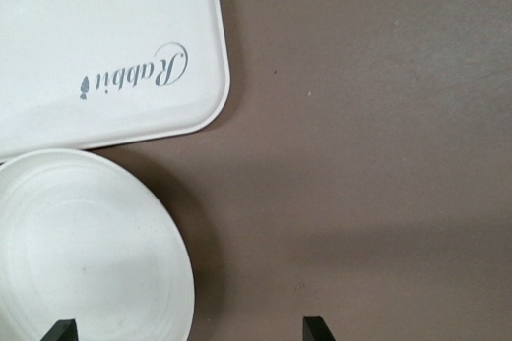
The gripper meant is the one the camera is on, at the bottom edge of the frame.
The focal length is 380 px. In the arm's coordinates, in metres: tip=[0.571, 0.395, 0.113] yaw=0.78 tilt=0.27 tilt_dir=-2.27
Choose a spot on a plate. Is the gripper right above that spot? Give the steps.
Plate: pixel (68, 239)
Where the gripper would land: (242, 247)
Gap right in the image: about -0.140 m
Gap up in the image: about -0.002 m
Image right, in the arm's axes = (cos(yaw), sin(yaw)) = (cos(0.78), sin(0.78)) = (0.711, 0.703)
Image up, in the arm's axes = (-sin(yaw), cos(yaw)) = (-0.703, 0.711)
Move = gap right * image right + gap up * image up = -0.140 * (0.711, 0.703) + (-0.002) * (-0.703, 0.711) = (-0.098, -0.100) m
Target = tip + move = (0.571, 0.395) + (-0.098, -0.100) = (0.473, 0.295) m
Distance to move = sqrt((-0.098)^2 + (-0.100)^2) = 0.140 m
Lined up (within 0.02 m)? 0.140 >= 0.02, so no
